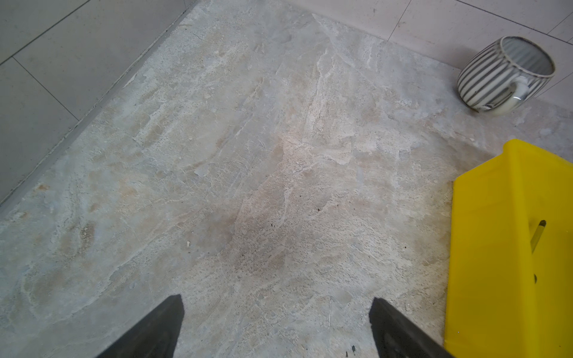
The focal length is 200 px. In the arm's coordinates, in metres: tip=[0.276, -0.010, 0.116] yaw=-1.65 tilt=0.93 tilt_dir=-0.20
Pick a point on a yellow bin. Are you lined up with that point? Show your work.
Yellow bin: at (508, 315)
Going straight down, the gripper lands at: (264, 290)
Offset right in the picture ≈ 0.184 m
Offset up in the picture ≈ -0.017 m
Picture right, in the arm's axes = (cos(yaw), sin(yaw)) = (cos(-1.65), sin(-1.65)) = (-0.079, -0.997)
Picture up, in the arm's axes = (-sin(yaw), cos(yaw)) = (0.997, -0.079)
Move = offset right × picture right + offset up × picture up = 0.184 × (-0.079, -0.997) + (-0.017) × (0.997, -0.079) = (-0.031, -0.182) m
Goal = tip + move = (0.276, -0.010) + (-0.031, -0.182) = (0.245, -0.192) m
Length of the move = √((-0.031)² + (-0.182)²) = 0.185 m
Lined up (within 0.02 m)? 0.185 ≥ 0.02, so no
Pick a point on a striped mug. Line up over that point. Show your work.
Striped mug: at (508, 72)
Going straight down, the gripper lands at: (264, 290)
Offset right in the picture ≈ 0.312 m
Offset up in the picture ≈ 0.242 m
Picture right, in the arm's axes = (cos(yaw), sin(yaw)) = (cos(-1.65), sin(-1.65)) = (-0.079, -0.997)
Picture up, in the arm's axes = (-sin(yaw), cos(yaw)) = (0.997, -0.079)
Move = offset right × picture right + offset up × picture up = 0.312 × (-0.079, -0.997) + 0.242 × (0.997, -0.079) = (0.217, -0.330) m
Goal = tip + move = (0.276, -0.010) + (0.217, -0.330) = (0.493, -0.340) m
Length of the move = √(0.217² + (-0.330)²) = 0.395 m
Lined up before the move (within 0.02 m)? 0.395 ≥ 0.02, so no
